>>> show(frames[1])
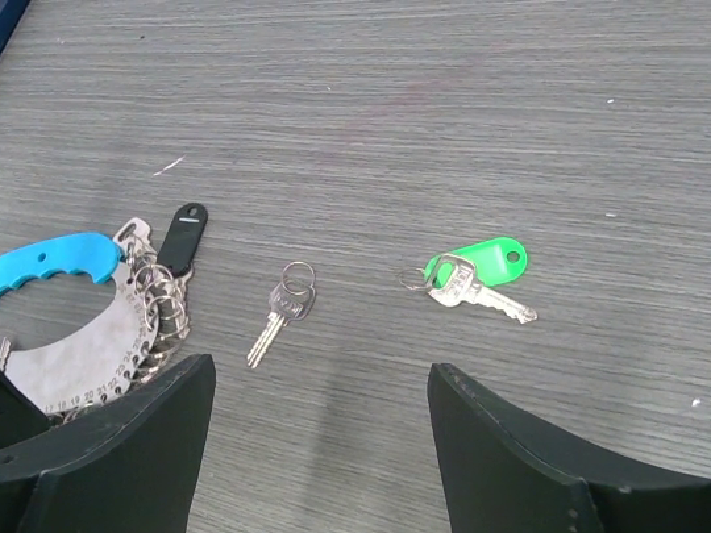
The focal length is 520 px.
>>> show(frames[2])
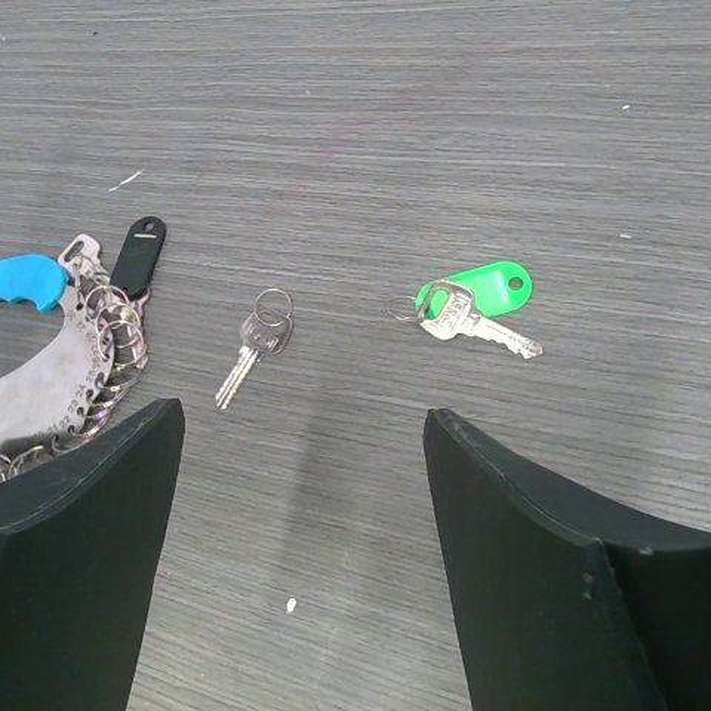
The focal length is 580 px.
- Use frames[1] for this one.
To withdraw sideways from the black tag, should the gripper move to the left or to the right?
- Right
